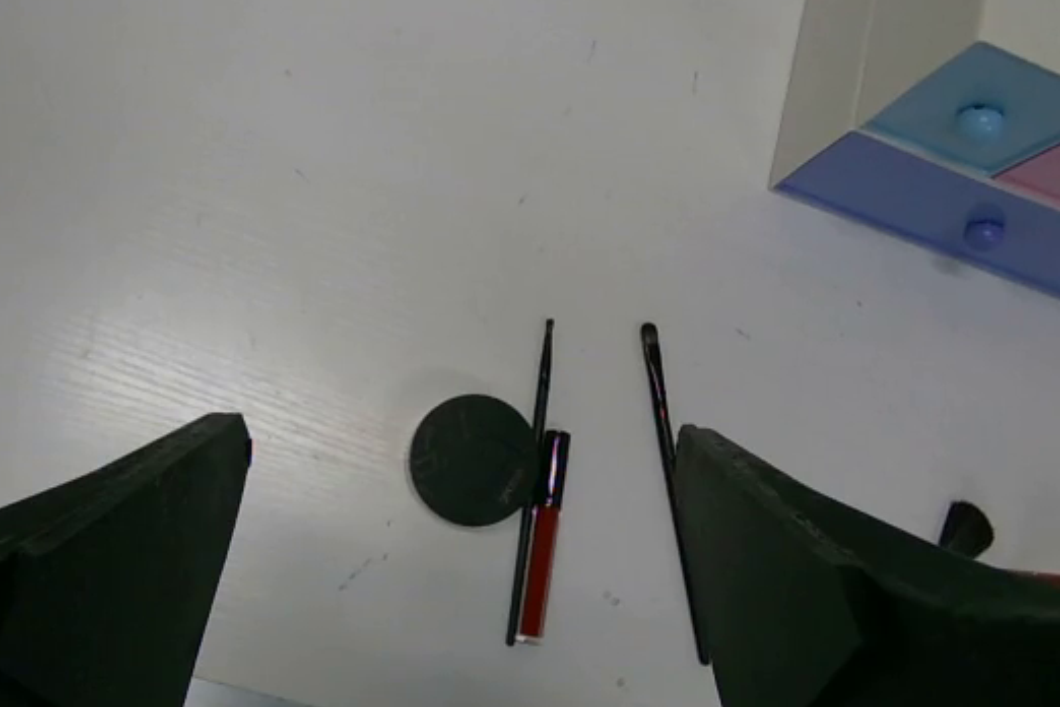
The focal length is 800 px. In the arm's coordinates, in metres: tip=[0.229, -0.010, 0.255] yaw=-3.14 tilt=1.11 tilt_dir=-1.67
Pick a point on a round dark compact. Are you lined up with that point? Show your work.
Round dark compact: pixel (472, 447)
Spot straight below the gripper: (371, 490)
Offset right in the image ≈ 0.044 m
Offset up in the image ≈ 0.020 m
Image right, in the arm's axes = (cos(yaw), sin(yaw)) = (cos(-3.14), sin(-3.14)) = (-1.000, -0.002)
Image up, in the arm's axes = (-sin(yaw), cos(yaw)) = (0.002, -1.000)
Move = offset right × image right + offset up × image up = 0.044 × (-1.000, -0.002) + 0.020 × (0.002, -1.000) = (-0.044, -0.020) m
New position = tip + move = (0.229, -0.010) + (-0.044, -0.020) = (0.185, -0.030) m
Length of the move = √((-0.044)² + (-0.020)²) = 0.048 m
Lined up (within 0.02 m)? 0.048 ≥ 0.02, so no
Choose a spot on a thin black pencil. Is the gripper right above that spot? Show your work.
Thin black pencil: pixel (646, 330)
Spot straight below the gripper: (371, 490)
Offset right in the image ≈ 0.142 m
Offset up in the image ≈ 0.087 m
Image right, in the arm's axes = (cos(yaw), sin(yaw)) = (cos(-3.14), sin(-3.14)) = (-1.000, -0.002)
Image up, in the arm's axes = (-sin(yaw), cos(yaw)) = (0.002, -1.000)
Move = offset right × image right + offset up × image up = 0.142 × (-1.000, -0.002) + 0.087 × (0.002, -1.000) = (-0.142, -0.087) m
New position = tip + move = (0.229, -0.010) + (-0.142, -0.087) = (0.087, -0.097) m
Length of the move = √((-0.142)² + (-0.087)²) = 0.167 m
Lined up (within 0.02 m)? 0.167 ≥ 0.02, so no
